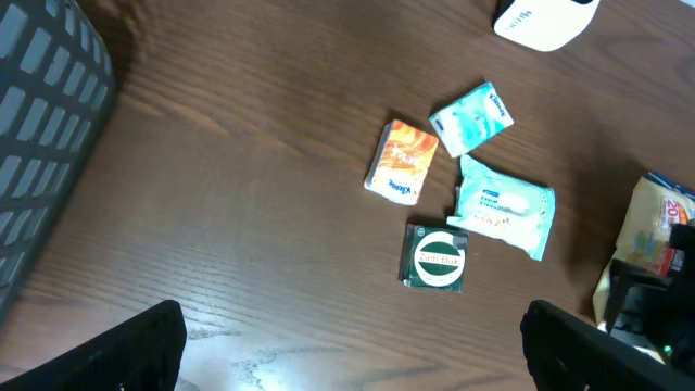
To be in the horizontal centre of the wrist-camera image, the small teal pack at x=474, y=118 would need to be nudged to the left.
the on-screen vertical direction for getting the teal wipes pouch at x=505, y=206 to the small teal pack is up
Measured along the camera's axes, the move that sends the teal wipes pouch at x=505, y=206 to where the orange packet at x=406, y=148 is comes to 4.2 inches left, 2.3 inches up and 0.7 inches back.
